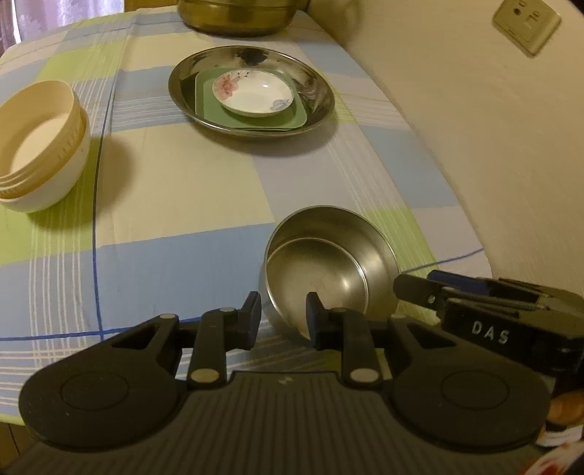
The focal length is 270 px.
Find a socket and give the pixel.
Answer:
[526, 26]

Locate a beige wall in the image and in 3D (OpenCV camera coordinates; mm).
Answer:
[474,145], at (280, -127, 317)

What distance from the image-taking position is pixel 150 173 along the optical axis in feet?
0.824

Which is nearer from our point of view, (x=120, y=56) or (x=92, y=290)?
(x=92, y=290)

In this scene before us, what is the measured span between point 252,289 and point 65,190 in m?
0.195

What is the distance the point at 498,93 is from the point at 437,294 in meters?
0.318

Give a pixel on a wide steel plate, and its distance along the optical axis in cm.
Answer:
(313, 91), 33.7 cm

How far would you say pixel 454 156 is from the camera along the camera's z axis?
1.168 ft

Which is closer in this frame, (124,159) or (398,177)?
(124,159)

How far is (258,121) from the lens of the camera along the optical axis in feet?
1.015

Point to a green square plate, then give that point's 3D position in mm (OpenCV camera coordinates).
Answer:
(255,117), at (-36, -139, 308)

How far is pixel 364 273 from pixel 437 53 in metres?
0.384

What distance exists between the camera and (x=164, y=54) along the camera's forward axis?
1.163 feet

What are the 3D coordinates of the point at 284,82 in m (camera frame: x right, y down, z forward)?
(-0.001, -0.204, 0.333)

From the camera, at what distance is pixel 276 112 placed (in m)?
0.305

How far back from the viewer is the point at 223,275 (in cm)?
22.5

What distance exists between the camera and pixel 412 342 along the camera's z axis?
0.072 m

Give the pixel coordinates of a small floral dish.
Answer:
(255,93)

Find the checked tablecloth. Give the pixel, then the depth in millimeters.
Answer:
(182, 182), 256 millimeters

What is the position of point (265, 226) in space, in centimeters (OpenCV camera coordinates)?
(-1.9, -0.6, 25.6)

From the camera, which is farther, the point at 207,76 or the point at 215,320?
the point at 207,76

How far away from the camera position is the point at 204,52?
320 millimetres

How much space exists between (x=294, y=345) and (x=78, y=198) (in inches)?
9.91
